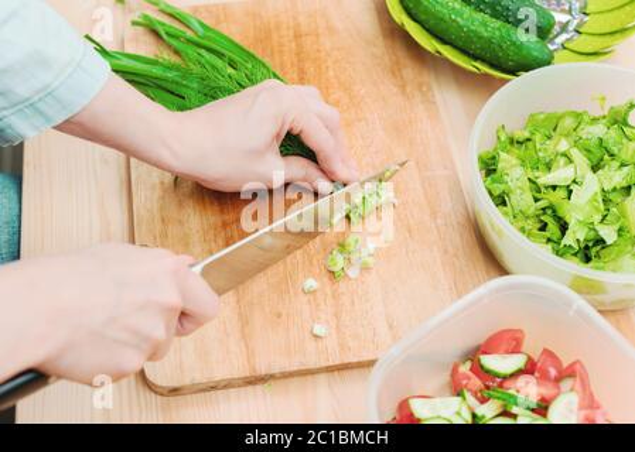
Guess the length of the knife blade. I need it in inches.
7.3 in
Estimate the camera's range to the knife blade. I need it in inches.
36.5 in
